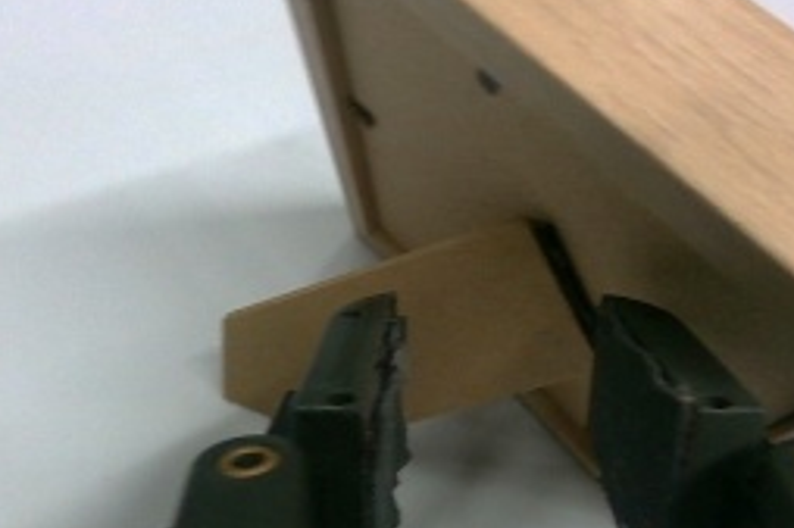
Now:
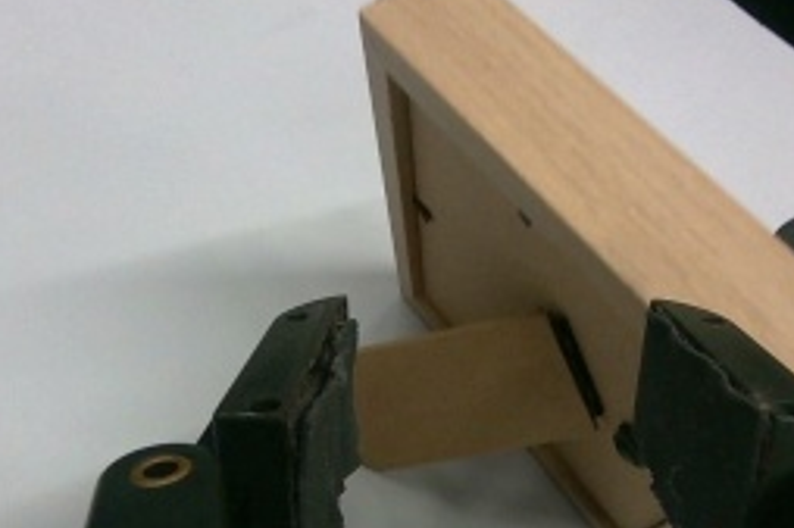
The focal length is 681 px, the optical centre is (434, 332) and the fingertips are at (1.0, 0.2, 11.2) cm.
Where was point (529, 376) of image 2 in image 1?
[511, 305]
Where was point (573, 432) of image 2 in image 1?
[569, 371]
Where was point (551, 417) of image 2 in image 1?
[542, 355]
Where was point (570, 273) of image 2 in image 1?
[557, 153]
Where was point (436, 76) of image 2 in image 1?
out of view
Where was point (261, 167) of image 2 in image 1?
[176, 94]
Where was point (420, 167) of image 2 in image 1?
[353, 58]
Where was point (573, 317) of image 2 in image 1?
[562, 219]
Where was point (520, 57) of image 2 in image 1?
out of view
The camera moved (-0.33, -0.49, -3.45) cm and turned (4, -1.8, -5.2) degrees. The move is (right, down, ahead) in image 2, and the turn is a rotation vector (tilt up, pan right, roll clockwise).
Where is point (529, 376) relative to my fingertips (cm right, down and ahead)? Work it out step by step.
In image 1: (511, 305)
Lens distortion: small
With the camera's turn undone = (511, 305) rotated by (-4, 1.8, 5.2) degrees = (533, 361)
Disparity in y = 361 − 376 = -15 px
Pixels from centre = 361 − 332 = 29 px
Depth = (focal length × move down − pixels from centre × move ahead) / disparity = (681 × (-0.49) − 29 × (-3.45)) / (-15) = (-333.69 − (-100.05)) / (-15) = -233.64 / (-15) = 15.6 cm
Right of the camera = (x − centre x) × depth / focal length = (529 − 434) × 15.6 / 681 = 2.2 cm
Down from the camera = (y − centre y) × depth / focal length = (376 − 332) × 15.6 / 681 = 1.0 cm
From the fingertips = (right, down, depth) − fingertips = (2.2, 1.0, 15.6) − (1.0, 0.2, 11.2) = (1.2, 0.8, 4.4) cm
Between the fingers? no
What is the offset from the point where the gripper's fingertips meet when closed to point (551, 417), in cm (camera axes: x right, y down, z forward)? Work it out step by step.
In image 1: (542, 355)
Lens distortion: small
With the camera's turn undone = (542, 355) rotated by (-4, 1.8, 5.2) degrees = (560, 414)
Disparity in x = 560 − 551 = 9 px, too small to triangulate
Depth by eye ≈ 15.9 cm
Right of the camera = (x − centre x) × depth / focal length = (551 − 434) × 15.9 / 681 = 2.7 cm
Down from the camera = (y − centre y) × depth / focal length = (417 − 332) × 15.9 / 681 = 2.0 cm
From the fingertips = (right, down, depth) − fingertips = (2.7, 2.0, 15.9) − (1.0, 0.2, 11.2) = (1.7, 1.8, 4.7) cm
Between the fingers? no
